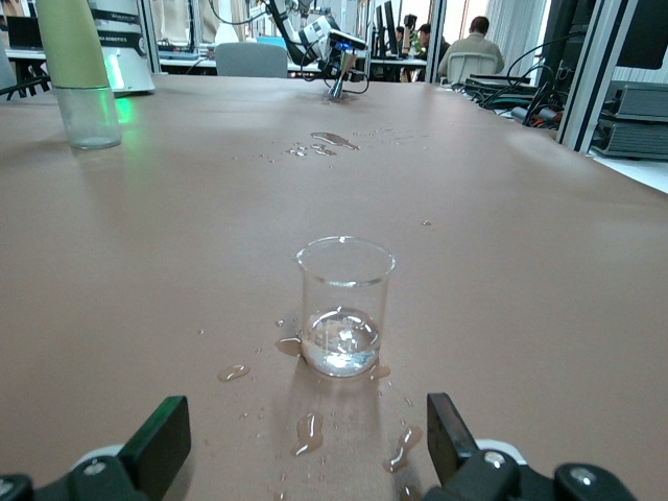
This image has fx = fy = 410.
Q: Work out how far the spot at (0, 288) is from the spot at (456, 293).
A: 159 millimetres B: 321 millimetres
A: B: 321 millimetres
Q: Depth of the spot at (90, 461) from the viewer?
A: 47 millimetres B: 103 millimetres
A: B: 103 millimetres
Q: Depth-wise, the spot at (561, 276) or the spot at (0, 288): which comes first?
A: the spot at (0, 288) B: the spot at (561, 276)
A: A: the spot at (0, 288)
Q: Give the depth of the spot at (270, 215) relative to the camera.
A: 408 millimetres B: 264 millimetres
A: A: 408 millimetres
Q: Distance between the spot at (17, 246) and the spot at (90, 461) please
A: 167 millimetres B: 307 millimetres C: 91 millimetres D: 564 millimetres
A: B: 307 millimetres
